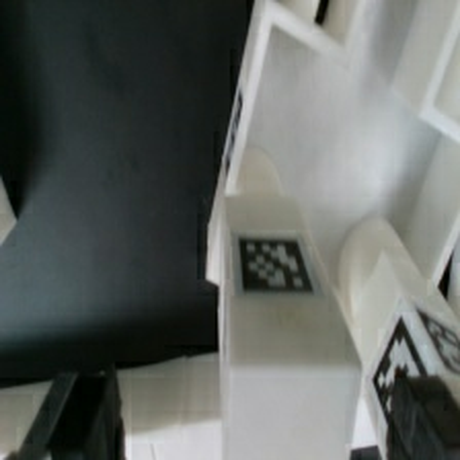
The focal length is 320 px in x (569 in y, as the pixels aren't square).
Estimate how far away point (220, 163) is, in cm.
16.1
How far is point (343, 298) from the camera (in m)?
0.159
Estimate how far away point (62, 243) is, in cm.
16.9
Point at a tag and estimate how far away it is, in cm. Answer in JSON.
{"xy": [272, 263], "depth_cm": 9.7}
